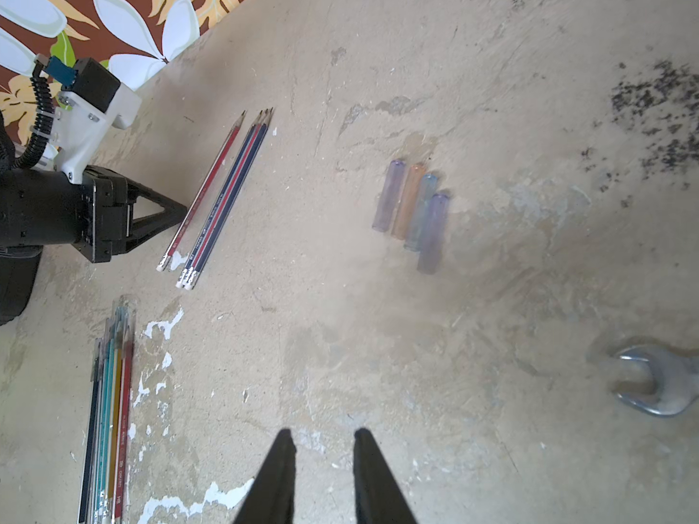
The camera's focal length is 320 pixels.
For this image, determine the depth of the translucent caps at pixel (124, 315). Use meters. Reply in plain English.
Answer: Roughly 0.347 m.
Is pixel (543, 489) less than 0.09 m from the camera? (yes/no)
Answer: No
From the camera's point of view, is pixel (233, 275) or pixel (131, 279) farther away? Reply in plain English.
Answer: Pixel (131, 279) is more distant.
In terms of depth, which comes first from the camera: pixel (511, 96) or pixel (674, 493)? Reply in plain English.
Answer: The nearer one is pixel (674, 493).
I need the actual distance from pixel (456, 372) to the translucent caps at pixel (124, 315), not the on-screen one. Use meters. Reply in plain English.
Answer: Just about 0.356 m.
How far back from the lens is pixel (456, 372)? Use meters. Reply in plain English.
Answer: It's roughly 0.182 m from the lens.
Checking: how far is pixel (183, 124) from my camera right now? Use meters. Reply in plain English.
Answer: Pixel (183, 124) sits about 0.403 m away.
